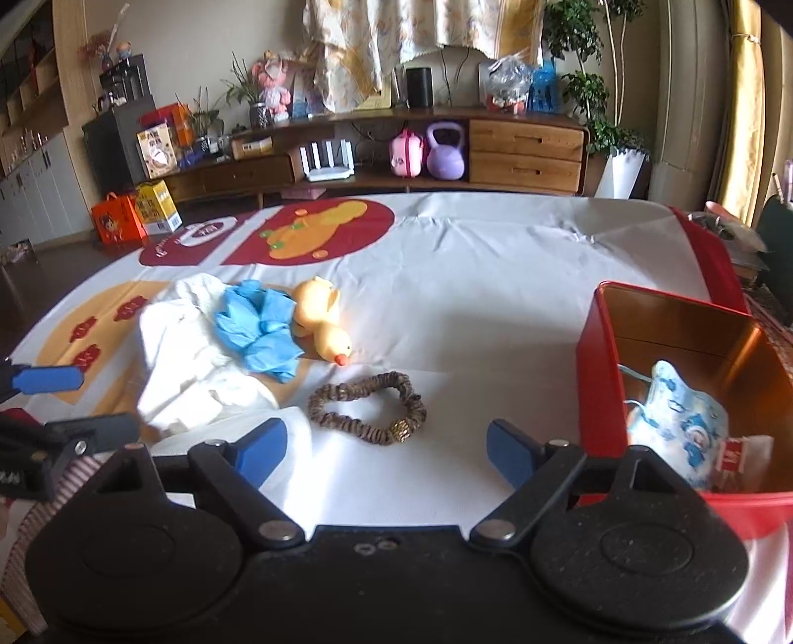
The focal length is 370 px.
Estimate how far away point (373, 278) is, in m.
0.381
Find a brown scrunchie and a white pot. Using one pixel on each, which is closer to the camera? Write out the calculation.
Brown scrunchie: at (403, 428), depth ≈ 22.9 cm
White pot: at (620, 173), depth ≈ 124.6 cm
Compare the depths: 22.9 < 124.6
Closer: brown scrunchie
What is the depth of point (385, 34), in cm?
124.6
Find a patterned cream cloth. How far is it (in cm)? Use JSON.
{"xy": [359, 41], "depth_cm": 128.6}
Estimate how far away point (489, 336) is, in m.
0.300
